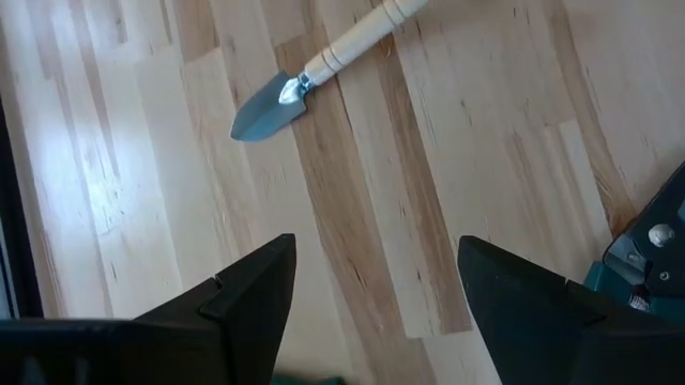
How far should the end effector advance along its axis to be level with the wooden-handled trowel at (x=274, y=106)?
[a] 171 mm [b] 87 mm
a

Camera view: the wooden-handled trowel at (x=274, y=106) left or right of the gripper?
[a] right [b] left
b

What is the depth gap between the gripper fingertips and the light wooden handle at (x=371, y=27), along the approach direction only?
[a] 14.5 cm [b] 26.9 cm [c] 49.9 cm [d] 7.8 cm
a

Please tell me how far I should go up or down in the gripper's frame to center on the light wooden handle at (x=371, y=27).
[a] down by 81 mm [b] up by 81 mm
b

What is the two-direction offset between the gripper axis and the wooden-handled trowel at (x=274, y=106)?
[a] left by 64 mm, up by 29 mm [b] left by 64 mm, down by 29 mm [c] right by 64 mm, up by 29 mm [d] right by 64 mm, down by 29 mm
a

